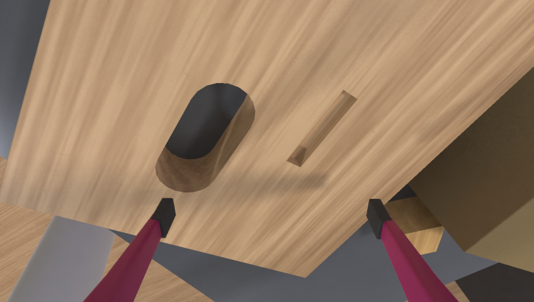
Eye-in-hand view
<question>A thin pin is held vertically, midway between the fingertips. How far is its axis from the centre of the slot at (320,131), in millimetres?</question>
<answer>about 43mm</answer>
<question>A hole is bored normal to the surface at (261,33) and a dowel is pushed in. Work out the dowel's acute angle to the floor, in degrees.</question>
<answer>about 90°</answer>
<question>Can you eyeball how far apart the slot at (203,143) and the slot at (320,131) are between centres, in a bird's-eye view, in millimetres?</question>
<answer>about 61mm</answer>
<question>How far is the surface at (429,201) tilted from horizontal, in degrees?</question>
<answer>about 90°</answer>
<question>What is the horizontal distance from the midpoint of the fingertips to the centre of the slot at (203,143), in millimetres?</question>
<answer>about 43mm</answer>
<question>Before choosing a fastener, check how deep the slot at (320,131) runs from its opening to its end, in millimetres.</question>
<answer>about 7mm</answer>
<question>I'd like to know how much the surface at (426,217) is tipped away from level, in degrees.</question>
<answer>about 90°</answer>
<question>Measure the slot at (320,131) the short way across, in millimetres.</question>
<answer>about 10mm</answer>
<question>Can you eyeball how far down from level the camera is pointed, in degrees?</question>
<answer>about 54°</answer>
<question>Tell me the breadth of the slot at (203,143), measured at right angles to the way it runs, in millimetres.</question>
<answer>about 32mm</answer>
